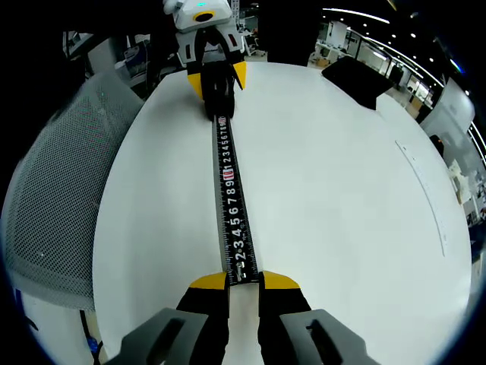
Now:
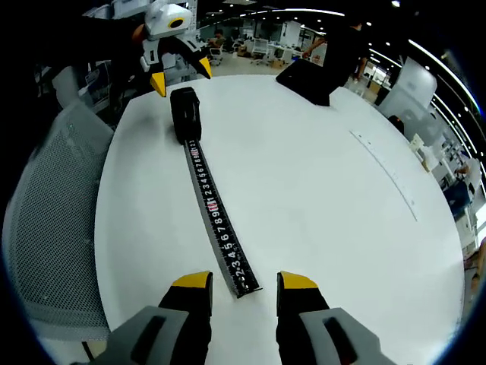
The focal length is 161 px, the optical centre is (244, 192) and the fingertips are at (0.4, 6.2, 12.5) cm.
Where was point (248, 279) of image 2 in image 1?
[248, 266]
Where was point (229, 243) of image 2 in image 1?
[238, 230]
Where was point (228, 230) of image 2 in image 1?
[240, 213]
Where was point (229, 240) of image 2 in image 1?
[239, 226]
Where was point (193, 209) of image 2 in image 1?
[208, 186]
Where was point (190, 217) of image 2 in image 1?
[202, 195]
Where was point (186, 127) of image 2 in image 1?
[218, 103]
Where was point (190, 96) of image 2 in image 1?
[226, 70]
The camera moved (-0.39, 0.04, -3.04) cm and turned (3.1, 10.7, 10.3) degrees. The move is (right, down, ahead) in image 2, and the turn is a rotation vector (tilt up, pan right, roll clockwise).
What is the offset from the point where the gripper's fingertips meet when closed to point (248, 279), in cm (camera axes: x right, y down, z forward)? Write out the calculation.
Match in image 1: (248, 266)
Lens distortion: too large to triangulate
Estimated depth ≈ 14.1 cm
Right of the camera ≈ 0.3 cm
Down from the camera ≈ 8.4 cm
From the fingertips = (right, down, depth) - fingertips = (0.3, 8.4, 14.1) - (0.4, 6.2, 12.5) = (-0.1, 2.2, 1.6) cm
Would the fingertips close on that exact spot? no
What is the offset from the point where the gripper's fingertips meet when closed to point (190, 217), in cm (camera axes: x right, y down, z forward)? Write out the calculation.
Match in image 1: (202, 195)
Lens distortion: too large to triangulate
Estimated depth ≈ 18.4 cm
Right of the camera ≈ -6.5 cm
Down from the camera ≈ 2.9 cm
From the fingertips = (right, down, depth) - fingertips = (-6.5, 2.9, 18.4) - (0.4, 6.2, 12.5) = (-6.9, -3.3, 5.9) cm
Would the fingertips close on that exact spot? no
